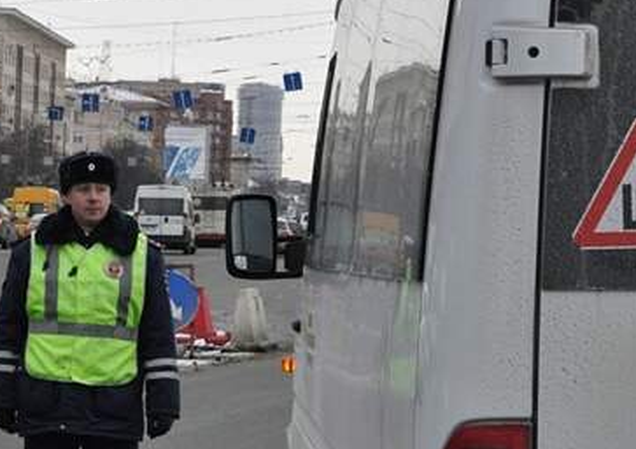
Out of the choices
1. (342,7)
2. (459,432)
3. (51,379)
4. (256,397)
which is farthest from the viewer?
(256,397)

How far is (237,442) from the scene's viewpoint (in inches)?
545

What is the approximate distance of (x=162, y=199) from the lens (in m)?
76.1

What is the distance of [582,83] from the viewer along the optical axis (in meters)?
3.04

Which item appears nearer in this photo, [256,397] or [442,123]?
[442,123]

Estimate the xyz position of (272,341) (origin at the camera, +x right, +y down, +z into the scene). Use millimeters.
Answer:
(-570, 1458, 23787)

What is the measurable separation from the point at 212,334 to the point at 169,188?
54.3 meters

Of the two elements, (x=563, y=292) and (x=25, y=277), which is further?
(x=25, y=277)

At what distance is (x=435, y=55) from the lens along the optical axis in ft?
10.9

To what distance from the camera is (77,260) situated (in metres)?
7.11

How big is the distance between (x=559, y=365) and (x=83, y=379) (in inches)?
164

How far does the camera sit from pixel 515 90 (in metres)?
3.04

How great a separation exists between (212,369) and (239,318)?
7.96 feet

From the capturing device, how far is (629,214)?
3037 mm

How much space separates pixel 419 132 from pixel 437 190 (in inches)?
10.7

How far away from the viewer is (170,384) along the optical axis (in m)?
7.18

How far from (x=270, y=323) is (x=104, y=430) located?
2165 cm

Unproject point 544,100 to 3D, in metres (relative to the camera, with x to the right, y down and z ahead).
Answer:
(0.36, -0.20, 3.05)

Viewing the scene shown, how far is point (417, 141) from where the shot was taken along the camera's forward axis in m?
3.41

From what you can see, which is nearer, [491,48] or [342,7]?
[491,48]

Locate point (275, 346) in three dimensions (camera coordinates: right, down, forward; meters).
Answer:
(-0.52, 1.51, 23.63)

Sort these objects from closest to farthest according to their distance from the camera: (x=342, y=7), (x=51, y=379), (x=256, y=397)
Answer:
(x=342, y=7) → (x=51, y=379) → (x=256, y=397)

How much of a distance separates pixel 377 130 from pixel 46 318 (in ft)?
10.6
